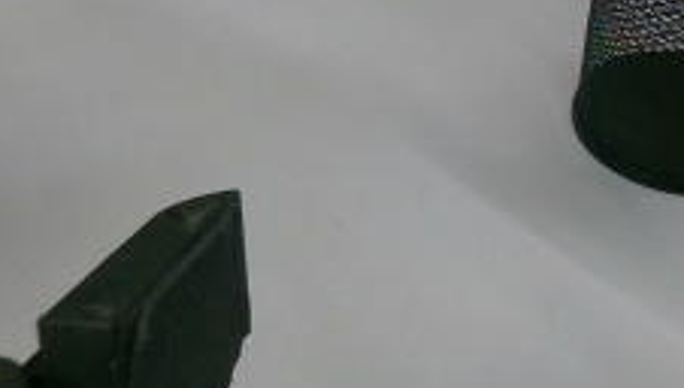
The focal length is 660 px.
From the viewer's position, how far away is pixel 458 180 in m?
0.238

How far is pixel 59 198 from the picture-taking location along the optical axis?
0.847 feet

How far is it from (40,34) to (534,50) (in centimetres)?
24.0

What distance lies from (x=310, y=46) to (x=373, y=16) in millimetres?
38

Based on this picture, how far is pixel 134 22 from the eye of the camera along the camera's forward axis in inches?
13.53

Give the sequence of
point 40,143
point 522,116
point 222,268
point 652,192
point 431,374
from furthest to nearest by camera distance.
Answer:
point 40,143
point 522,116
point 652,192
point 431,374
point 222,268

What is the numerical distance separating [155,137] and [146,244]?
0.205m

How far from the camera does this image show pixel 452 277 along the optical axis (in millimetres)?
208

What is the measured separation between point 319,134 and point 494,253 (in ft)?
0.296

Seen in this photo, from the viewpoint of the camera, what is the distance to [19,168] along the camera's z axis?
0.274 m

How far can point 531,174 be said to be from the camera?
23.6cm

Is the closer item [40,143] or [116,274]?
[116,274]

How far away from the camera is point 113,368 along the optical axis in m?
0.065

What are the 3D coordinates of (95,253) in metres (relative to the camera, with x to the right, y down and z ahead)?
(-0.082, 0.020, 0.237)

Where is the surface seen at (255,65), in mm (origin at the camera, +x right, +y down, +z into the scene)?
(-37, -58, 306)

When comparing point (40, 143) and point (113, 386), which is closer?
point (113, 386)

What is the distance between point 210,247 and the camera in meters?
0.084

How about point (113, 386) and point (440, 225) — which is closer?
point (113, 386)

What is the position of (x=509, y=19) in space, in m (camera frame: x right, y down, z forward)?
(0.082, -0.085, 0.311)

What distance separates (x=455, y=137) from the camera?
0.838ft

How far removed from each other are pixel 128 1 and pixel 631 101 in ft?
0.864

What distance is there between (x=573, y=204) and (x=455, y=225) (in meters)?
0.043

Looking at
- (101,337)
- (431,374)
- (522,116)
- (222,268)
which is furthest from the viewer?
(522,116)
